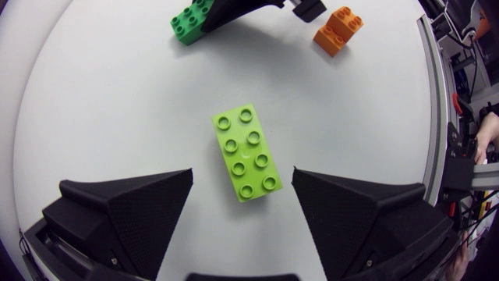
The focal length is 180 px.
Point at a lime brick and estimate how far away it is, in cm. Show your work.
Location: (245, 153)
Opposite edges: (232, 109), (261, 196)
Apparent span = √((261 - 232)² + (196 - 109)²) = 92 px
Actual span ≈ 6.2 cm
Distance from the camera = focal length · actual span / apparent span = 180 · 6.2 / 92 = 12.1 cm
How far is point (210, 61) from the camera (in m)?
0.169
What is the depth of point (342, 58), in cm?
17.1
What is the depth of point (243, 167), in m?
0.114
